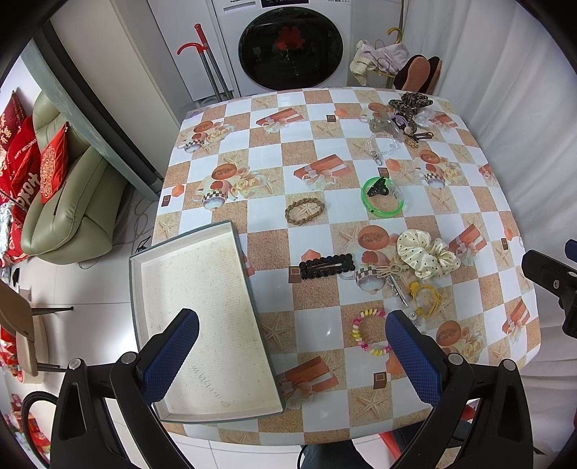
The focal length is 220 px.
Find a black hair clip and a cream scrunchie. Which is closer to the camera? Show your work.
Black hair clip: pixel (327, 266), depth ~ 32.3 cm
Cream scrunchie: pixel (429, 258), depth ~ 27.4 cm
Comparison: 27.4 < 32.3
Closer: cream scrunchie
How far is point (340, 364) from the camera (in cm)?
27.6
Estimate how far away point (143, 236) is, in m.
1.028
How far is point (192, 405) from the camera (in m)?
0.260
